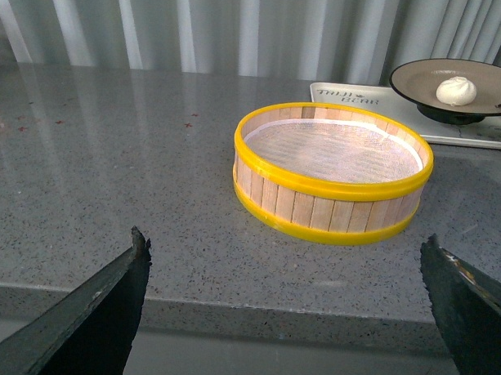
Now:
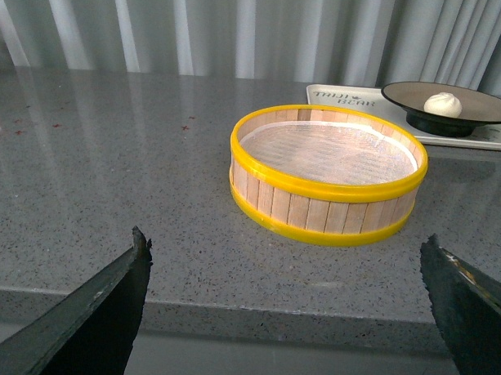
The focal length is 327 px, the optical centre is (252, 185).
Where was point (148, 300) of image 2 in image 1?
[151, 298]
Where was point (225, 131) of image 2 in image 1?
[228, 129]
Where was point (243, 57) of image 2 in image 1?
[246, 55]
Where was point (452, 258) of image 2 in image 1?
on the gripper
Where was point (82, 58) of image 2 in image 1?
[84, 54]
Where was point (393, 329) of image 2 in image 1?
[398, 329]
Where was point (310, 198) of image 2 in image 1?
[314, 197]
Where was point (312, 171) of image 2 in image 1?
[316, 170]
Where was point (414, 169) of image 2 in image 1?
[419, 168]
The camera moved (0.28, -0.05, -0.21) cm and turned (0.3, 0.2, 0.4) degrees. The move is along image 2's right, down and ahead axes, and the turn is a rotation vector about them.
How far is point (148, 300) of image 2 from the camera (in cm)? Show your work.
Same point in image 1: (151, 298)
Lens distortion: small
Corrected for the turn = (151, 298) rotated by (-0.3, -0.2, -0.4) degrees = (150, 301)
Disparity in x = 150 - 148 = 2 px, too small to triangulate
Estimated depth ~ 25.4 cm
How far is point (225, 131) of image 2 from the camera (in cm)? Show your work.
Same point in image 1: (228, 129)
Lens distortion: small
Corrected for the turn = (228, 129) rotated by (-0.3, -0.2, -0.4) degrees = (226, 131)
Disparity in x = 226 - 225 = 1 px, too small to triangulate
Estimated depth ~ 53.0 cm
